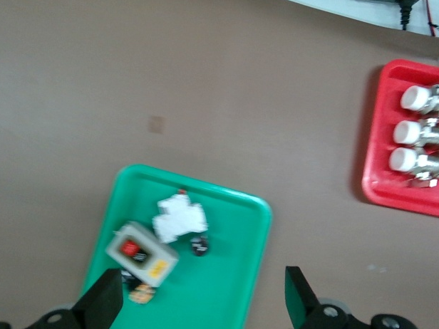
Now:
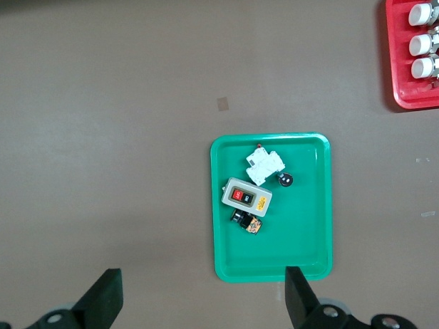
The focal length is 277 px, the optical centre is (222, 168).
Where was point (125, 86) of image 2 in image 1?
[38, 61]
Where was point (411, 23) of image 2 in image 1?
[403, 105]
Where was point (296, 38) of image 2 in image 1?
[270, 75]
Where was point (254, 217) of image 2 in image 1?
[144, 283]
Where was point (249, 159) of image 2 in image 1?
[160, 204]
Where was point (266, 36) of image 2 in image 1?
[235, 62]
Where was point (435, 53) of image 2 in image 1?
[421, 147]
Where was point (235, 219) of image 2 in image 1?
[123, 278]
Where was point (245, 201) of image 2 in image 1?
[137, 259]
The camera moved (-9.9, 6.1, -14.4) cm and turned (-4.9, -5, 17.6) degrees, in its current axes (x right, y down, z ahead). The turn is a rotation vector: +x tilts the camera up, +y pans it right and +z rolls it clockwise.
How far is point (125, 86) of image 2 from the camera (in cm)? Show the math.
In image 1: (38, 61)
Lens distortion: small
Without the rotation = (38, 61) rotated by (4.9, 5, -17.6) degrees = (40, 96)
Shift in x = 40 - 125 = -85 px
Pixels from centre = 40 - 222 = -182 px
Depth = (focal length * move right - pixels from centre * move ahead) / shift = (277 * (-9.9) - (-182) * (-14.4)) / (-85) = (-2742.3 - 2620.8) / (-85) = -5363.1 / (-85) = 63.1 cm
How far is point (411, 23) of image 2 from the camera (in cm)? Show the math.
In image 1: (403, 105)
Lens distortion: small
Without the rotation = (403, 105) rotated by (4.9, 5, -17.6) degrees = (411, 14)
Shift in y = 14 - 23 = -9 px, too small to triangulate
Estimated depth ~ 59.4 cm
